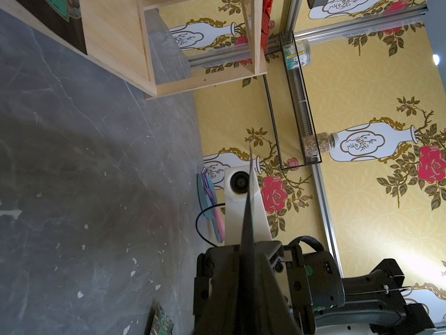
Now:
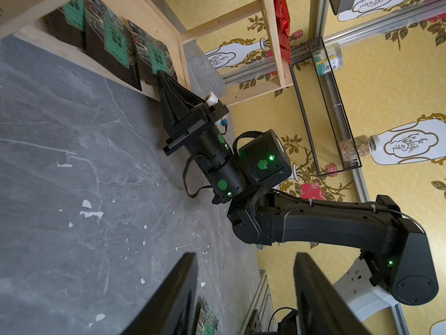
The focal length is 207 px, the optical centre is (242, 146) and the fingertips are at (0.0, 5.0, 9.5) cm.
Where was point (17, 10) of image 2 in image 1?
out of view
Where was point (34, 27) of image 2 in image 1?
out of view
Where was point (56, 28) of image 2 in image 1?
out of view
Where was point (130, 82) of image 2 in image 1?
[70, 41]
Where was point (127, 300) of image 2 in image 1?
[56, 323]
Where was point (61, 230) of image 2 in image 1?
out of view
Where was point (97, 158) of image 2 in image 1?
[13, 136]
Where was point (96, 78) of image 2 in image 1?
[16, 26]
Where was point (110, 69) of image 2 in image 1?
[38, 17]
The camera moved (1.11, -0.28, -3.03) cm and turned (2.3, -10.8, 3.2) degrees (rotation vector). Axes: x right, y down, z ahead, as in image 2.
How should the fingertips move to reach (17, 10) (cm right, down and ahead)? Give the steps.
Match in image 1: out of view, so can't triangulate
Estimated depth ~ 14.6 cm
Right of the camera ~ -16.0 cm
Down from the camera ~ -9.0 cm
Offset = (right, down, depth) - fingertips = (-16.0, -9.0, 14.6) - (0.0, 5.0, 9.5) = (-16.0, -14.0, 5.1) cm
Would the fingertips close on that exact spot? no
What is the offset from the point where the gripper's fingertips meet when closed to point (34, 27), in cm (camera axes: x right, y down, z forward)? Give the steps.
Match in image 1: out of view, so can't triangulate
Estimated depth ~ 16.6 cm
Right of the camera ~ -16.7 cm
Down from the camera ~ -8.9 cm
Offset = (right, down, depth) - fingertips = (-16.7, -8.9, 16.6) - (0.0, 5.0, 9.5) = (-16.7, -13.9, 7.1) cm
Would the fingertips close on that exact spot? no
